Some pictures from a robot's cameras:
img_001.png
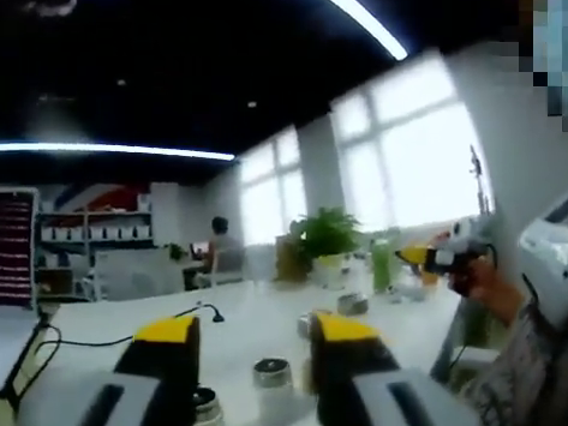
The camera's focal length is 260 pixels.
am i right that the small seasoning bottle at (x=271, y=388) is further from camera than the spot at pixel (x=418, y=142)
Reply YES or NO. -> NO
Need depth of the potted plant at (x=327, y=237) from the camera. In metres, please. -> approx. 1.18 m
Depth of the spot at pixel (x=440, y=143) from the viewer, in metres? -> approx. 2.10 m
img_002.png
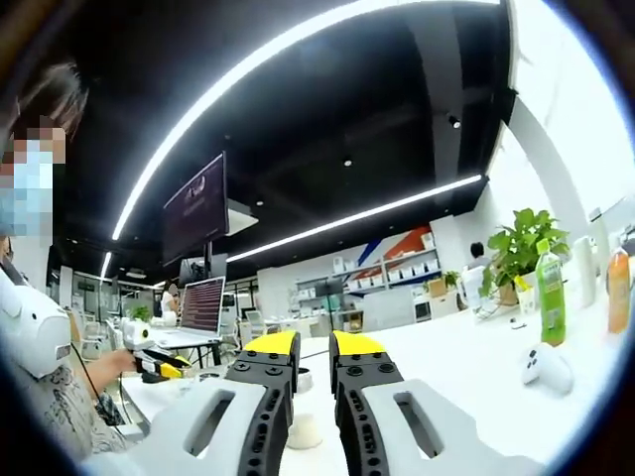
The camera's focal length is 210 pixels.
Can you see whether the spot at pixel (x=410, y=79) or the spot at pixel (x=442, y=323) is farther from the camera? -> the spot at pixel (x=410, y=79)
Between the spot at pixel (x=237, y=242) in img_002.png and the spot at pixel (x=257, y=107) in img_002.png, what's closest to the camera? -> the spot at pixel (x=257, y=107) in img_002.png
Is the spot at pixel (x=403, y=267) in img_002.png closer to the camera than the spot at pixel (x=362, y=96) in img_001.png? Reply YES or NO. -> NO
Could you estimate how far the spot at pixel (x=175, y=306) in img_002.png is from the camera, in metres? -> approx. 2.31 m
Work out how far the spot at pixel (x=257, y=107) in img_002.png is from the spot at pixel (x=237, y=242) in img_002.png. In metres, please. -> approx. 3.56 m
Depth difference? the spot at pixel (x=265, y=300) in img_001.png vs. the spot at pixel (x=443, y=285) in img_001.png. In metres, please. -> approx. 0.24 m
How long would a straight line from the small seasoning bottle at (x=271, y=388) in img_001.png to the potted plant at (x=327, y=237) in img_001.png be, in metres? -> approx. 0.97 m
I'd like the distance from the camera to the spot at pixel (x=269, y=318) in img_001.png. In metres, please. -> approx. 0.71 m
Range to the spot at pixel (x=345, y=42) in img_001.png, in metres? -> approx. 2.21 m
